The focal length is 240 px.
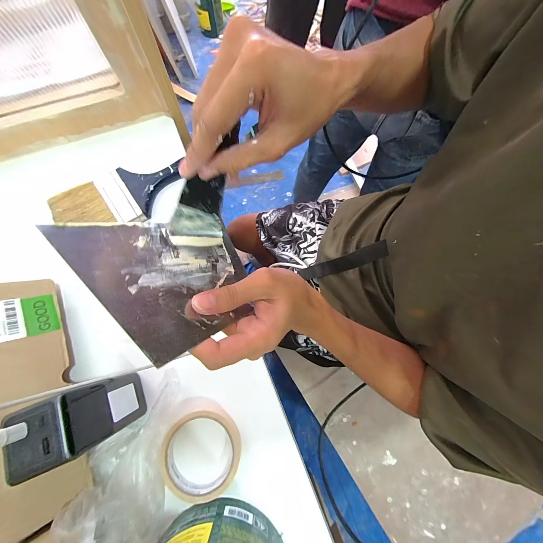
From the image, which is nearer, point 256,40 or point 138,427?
point 256,40

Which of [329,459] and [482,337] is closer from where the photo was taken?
[482,337]

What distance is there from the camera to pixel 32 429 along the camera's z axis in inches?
7.44

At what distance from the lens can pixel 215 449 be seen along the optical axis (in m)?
0.314

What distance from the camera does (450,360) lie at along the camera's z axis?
24.1 centimetres

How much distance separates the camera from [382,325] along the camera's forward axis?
362mm

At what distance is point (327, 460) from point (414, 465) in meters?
0.701

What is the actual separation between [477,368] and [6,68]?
29.20 inches

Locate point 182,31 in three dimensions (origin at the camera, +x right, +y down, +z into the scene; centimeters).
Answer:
(-56.5, -152.7, 152.1)

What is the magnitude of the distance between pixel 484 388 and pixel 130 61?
568 mm

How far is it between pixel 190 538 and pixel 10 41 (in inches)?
29.18

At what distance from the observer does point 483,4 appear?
21.0 centimetres

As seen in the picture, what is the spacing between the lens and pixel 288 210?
0.574 meters

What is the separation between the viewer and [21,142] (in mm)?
380

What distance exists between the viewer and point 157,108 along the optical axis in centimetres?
41.2

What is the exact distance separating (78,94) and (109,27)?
0.121m

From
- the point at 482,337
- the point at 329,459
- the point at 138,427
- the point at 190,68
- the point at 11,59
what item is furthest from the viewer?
the point at 190,68

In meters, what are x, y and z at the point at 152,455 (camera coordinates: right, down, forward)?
(-0.139, 0.215, 0.280)

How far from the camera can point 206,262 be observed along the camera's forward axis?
20.3 centimetres

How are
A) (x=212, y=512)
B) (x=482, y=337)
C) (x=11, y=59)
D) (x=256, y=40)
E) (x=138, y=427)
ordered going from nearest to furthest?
(x=256, y=40) < (x=482, y=337) < (x=212, y=512) < (x=138, y=427) < (x=11, y=59)

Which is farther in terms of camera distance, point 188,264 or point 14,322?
point 14,322

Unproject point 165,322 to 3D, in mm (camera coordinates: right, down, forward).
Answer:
(-66, 31, 148)

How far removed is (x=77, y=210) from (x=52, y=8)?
33.8cm
